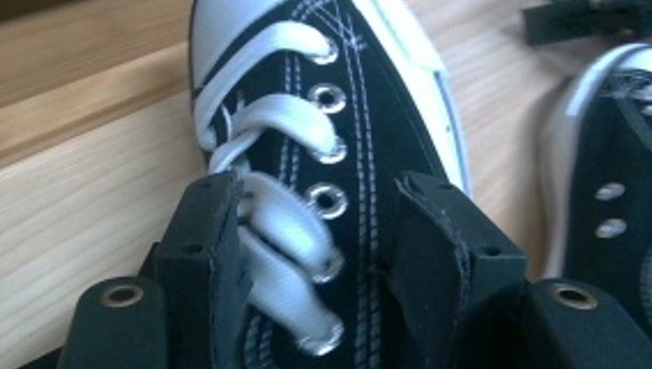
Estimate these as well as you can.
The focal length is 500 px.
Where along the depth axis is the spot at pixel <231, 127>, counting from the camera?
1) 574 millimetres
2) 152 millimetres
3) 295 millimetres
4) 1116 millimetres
2
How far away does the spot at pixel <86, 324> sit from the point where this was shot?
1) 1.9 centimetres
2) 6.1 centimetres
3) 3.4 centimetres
2
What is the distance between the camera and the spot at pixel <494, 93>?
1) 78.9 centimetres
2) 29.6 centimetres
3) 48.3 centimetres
2
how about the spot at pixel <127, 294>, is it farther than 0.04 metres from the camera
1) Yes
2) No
1
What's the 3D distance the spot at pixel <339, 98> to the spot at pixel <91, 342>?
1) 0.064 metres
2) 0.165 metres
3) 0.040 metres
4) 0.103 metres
4
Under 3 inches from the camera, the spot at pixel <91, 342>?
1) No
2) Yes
2
